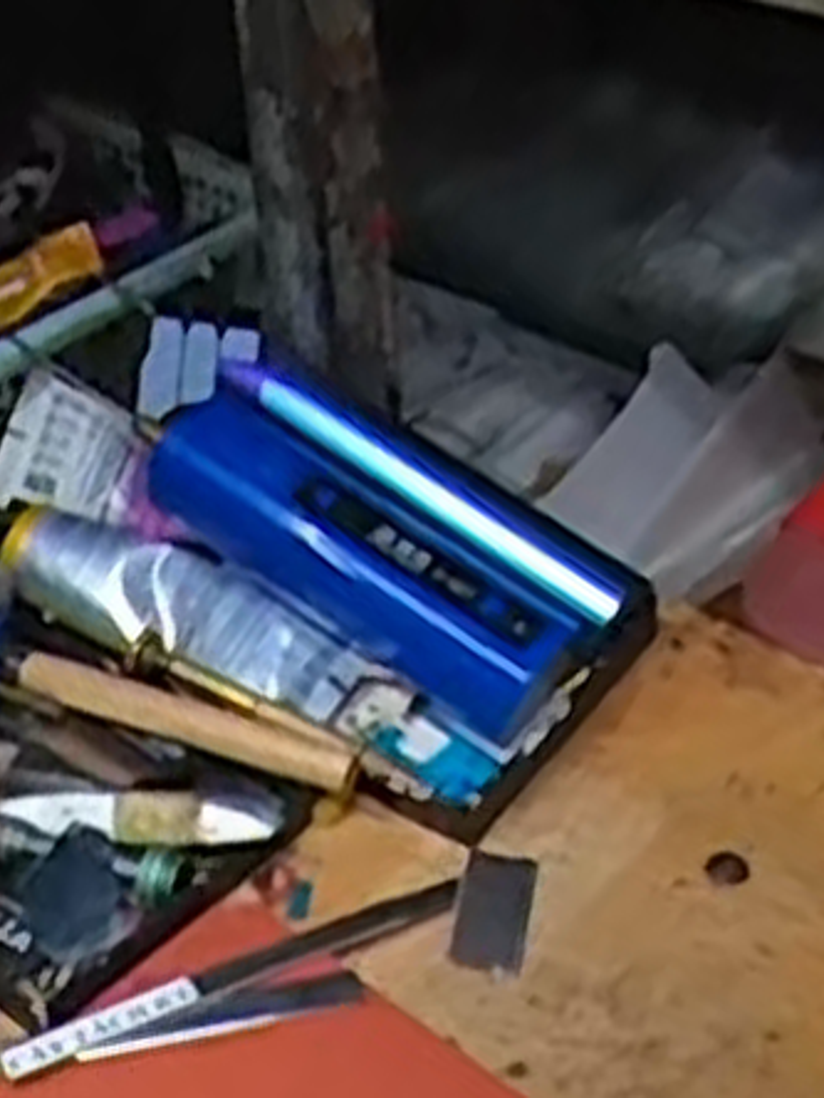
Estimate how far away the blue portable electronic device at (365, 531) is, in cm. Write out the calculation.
Endpoints: (184, 407), (571, 676)
Physical size ≈ 13.9 cm
Size in pixels = √((571 - 184)² + (676 - 407)²) = 471 px
Focal length ≈ 1840 px
Distance from the camera = focal length × physical size / size in pixels = 1840 × 13.9 / 471 = 54.3 cm
